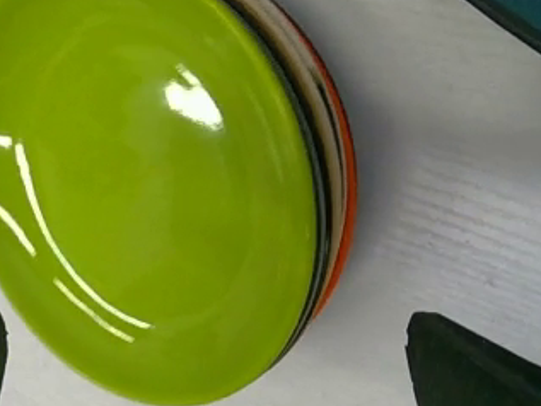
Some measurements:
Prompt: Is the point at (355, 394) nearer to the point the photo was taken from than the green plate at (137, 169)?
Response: No

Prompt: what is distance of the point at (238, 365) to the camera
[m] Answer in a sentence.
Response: The depth of the point at (238, 365) is 0.208 m.

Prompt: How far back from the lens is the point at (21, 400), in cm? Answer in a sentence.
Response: The distance between the lens and the point at (21, 400) is 34.2 cm.

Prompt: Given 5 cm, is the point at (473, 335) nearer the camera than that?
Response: No

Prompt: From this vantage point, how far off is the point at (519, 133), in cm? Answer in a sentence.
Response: The range from the camera to the point at (519, 133) is 20.8 cm.

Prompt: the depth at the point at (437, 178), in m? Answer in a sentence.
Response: Seen from the camera, the point at (437, 178) lies at a depth of 0.221 m.

